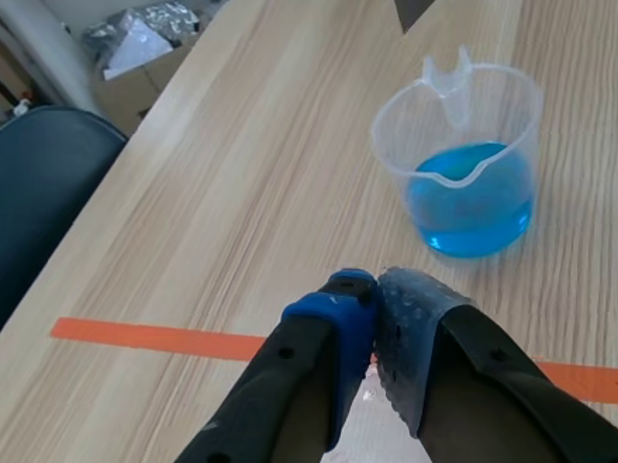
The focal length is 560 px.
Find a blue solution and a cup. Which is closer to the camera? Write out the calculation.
Blue solution: at (466, 221), depth ≈ 31.2 cm
Cup: at (453, 135), depth ≈ 35.3 cm
Depths: 31.2 < 35.3
Closer: blue solution
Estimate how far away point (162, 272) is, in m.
0.453
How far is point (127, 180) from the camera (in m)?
0.557
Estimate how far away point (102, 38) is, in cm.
212.2
